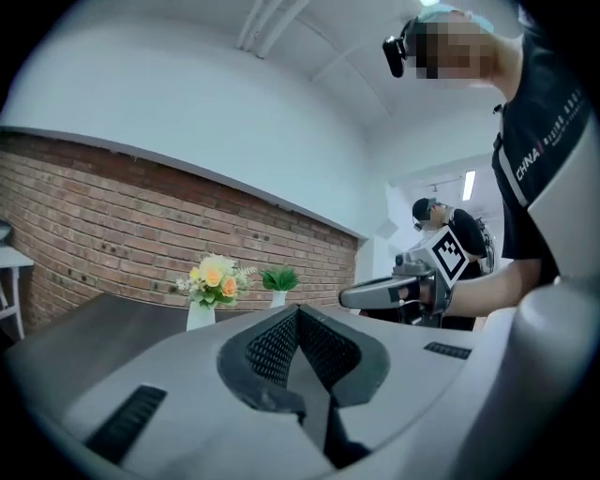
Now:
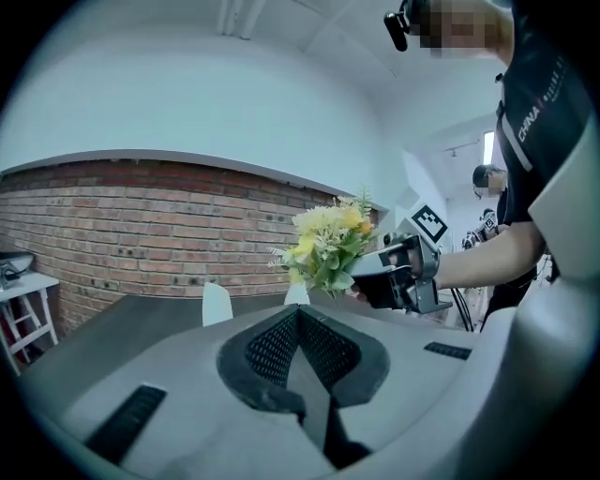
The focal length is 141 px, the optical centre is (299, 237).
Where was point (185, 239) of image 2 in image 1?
[171, 246]
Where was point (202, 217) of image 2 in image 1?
[191, 227]
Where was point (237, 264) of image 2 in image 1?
hidden
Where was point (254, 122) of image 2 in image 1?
[255, 144]
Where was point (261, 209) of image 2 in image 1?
[248, 227]
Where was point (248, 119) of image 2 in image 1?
[250, 140]
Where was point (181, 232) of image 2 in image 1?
[168, 239]
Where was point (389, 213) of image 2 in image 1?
[368, 241]
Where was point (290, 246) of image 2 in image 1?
[272, 265]
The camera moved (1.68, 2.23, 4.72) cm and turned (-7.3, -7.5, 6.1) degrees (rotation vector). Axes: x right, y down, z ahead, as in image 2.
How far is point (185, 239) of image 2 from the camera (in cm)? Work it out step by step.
Match in image 1: (171, 246)
Lens distortion: too large to triangulate
Depth ~ 58.1 cm
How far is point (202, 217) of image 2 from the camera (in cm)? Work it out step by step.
Match in image 1: (191, 227)
Lens distortion: too large to triangulate
Depth ~ 62.8 cm
